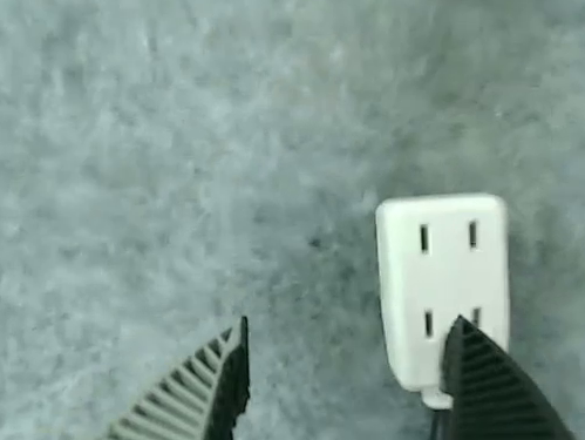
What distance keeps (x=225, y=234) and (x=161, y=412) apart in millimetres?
67

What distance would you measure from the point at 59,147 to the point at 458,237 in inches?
4.42

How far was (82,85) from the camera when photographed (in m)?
0.154

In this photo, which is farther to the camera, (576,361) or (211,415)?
(576,361)

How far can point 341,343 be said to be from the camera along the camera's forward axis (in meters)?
0.151

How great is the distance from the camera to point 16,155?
0.153m

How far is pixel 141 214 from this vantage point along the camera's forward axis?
0.500ft

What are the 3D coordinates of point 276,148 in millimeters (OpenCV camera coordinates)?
(-5, -21, 154)

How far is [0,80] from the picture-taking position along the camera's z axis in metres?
0.154

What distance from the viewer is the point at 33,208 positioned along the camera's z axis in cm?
15.3

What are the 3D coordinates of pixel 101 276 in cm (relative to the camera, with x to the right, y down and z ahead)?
(-5.4, 1.6, 15.1)

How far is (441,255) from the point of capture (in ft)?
0.424

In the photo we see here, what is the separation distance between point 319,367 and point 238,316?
0.091 ft

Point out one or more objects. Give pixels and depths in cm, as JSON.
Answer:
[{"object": "socket", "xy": [441, 273], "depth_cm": 13.0}]

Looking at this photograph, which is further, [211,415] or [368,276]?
[368,276]

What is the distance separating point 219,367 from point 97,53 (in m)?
0.100

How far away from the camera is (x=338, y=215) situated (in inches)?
6.03

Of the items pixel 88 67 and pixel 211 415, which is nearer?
pixel 211 415
